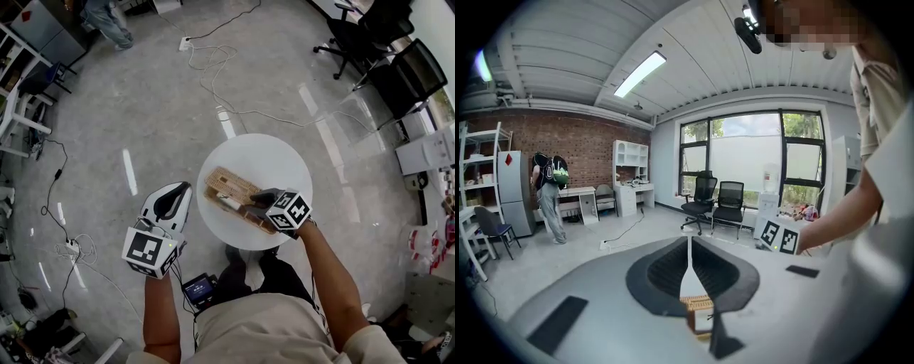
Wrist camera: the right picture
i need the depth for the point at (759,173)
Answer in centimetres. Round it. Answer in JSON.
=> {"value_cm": 207}
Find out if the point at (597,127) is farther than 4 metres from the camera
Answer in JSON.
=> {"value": false}
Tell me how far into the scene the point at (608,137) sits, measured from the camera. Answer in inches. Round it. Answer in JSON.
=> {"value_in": 93}
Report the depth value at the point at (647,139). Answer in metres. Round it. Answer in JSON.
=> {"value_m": 3.34}
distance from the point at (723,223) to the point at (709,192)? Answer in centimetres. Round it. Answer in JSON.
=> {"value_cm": 80}
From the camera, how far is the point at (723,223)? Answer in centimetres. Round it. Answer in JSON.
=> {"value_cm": 229}
